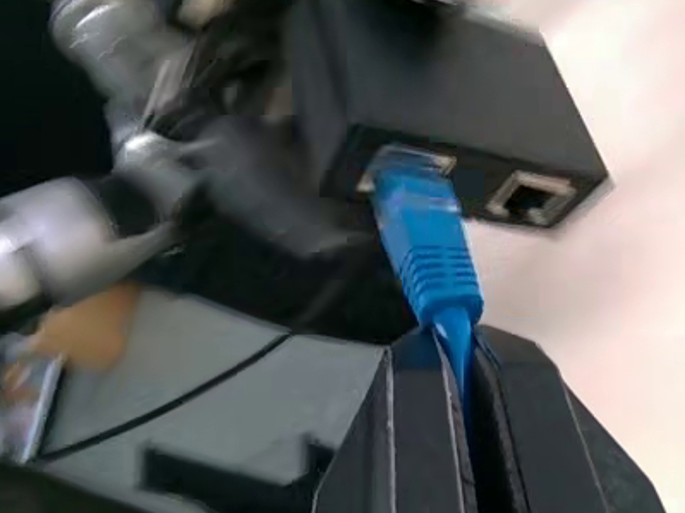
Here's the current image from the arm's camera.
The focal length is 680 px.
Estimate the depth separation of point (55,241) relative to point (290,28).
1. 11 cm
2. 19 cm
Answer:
2
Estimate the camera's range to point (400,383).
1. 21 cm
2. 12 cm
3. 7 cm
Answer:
3
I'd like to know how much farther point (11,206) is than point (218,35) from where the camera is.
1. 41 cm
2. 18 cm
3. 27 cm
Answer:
2
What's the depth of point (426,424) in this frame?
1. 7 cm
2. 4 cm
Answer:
1
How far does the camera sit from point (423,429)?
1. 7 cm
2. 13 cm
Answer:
1
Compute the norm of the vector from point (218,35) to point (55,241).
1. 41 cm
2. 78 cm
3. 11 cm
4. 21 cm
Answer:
4
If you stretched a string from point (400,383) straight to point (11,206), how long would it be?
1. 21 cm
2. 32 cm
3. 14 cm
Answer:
2
